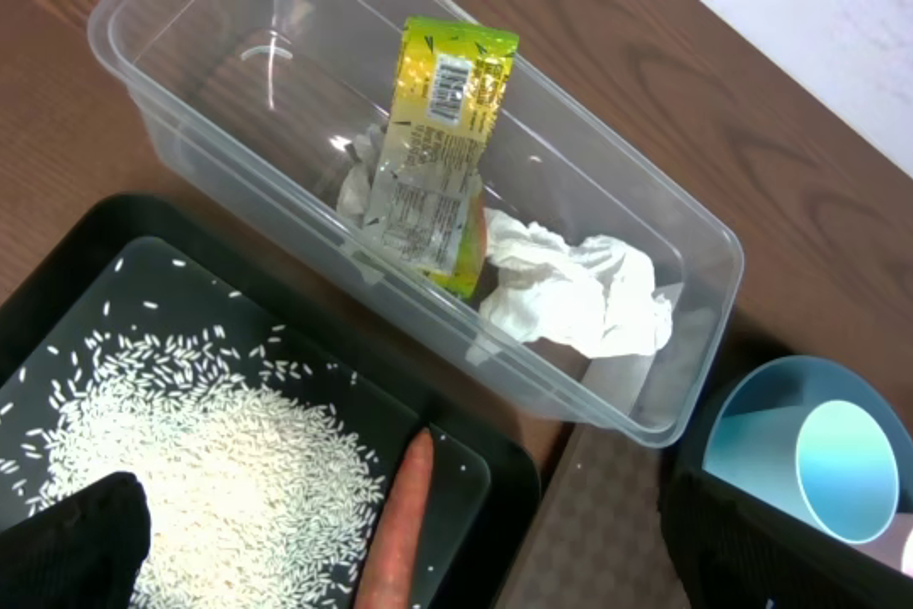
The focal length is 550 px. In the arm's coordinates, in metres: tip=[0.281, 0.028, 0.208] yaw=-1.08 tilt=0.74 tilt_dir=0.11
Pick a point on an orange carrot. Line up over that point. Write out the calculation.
Orange carrot: pixel (384, 569)
Going straight down, the gripper lands at: (269, 449)
Offset right in the image ≈ 0.059 m
Offset up in the image ≈ -0.060 m
Image right, in the arm's axes = (cos(yaw), sin(yaw)) = (cos(-1.08), sin(-1.08)) = (0.471, -0.882)
Image up, in the arm's axes = (-sin(yaw), cos(yaw)) = (0.882, 0.471)
Move = offset right · image right + offset up · image up = 0.059 · (0.471, -0.882) + (-0.060) · (0.882, 0.471) = (-0.025, -0.080) m
New position = tip + move = (0.281, 0.028) + (-0.025, -0.080) = (0.256, -0.052) m
Length of the move = √((-0.025)² + (-0.080)²) = 0.084 m
Lined up before moving (within 0.02 m)? 0.084 ≥ 0.02, so no
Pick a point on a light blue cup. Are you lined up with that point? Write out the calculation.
Light blue cup: pixel (790, 447)
Going straight down, the gripper lands at: (269, 449)
Offset right in the image ≈ 0.270 m
Offset up in the image ≈ 0.002 m
Image right, in the arm's axes = (cos(yaw), sin(yaw)) = (cos(-1.08), sin(-1.08)) = (0.471, -0.882)
Image up, in the arm's axes = (-sin(yaw), cos(yaw)) = (0.882, 0.471)
Move = offset right · image right + offset up · image up = 0.270 · (0.471, -0.882) + 0.002 · (0.882, 0.471) = (0.129, -0.237) m
New position = tip + move = (0.281, 0.028) + (0.129, -0.237) = (0.410, -0.209) m
Length of the move = √(0.129² + (-0.237)²) = 0.270 m
Lined up (within 0.02 m)? 0.270 ≥ 0.02, so no
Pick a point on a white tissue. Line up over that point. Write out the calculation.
White tissue: pixel (572, 298)
Going straight down, the gripper lands at: (269, 449)
Offset right in the image ≈ 0.154 m
Offset up in the image ≈ 0.082 m
Image right, in the arm's axes = (cos(yaw), sin(yaw)) = (cos(-1.08), sin(-1.08)) = (0.471, -0.882)
Image up, in the arm's axes = (-sin(yaw), cos(yaw)) = (0.882, 0.471)
Move = offset right · image right + offset up · image up = 0.154 · (0.471, -0.882) + 0.082 · (0.882, 0.471) = (0.145, -0.097) m
New position = tip + move = (0.281, 0.028) + (0.145, -0.097) = (0.426, -0.069) m
Length of the move = √(0.145² + (-0.097)²) = 0.174 m
Lined up before moving (within 0.02 m)? 0.174 ≥ 0.02, so no
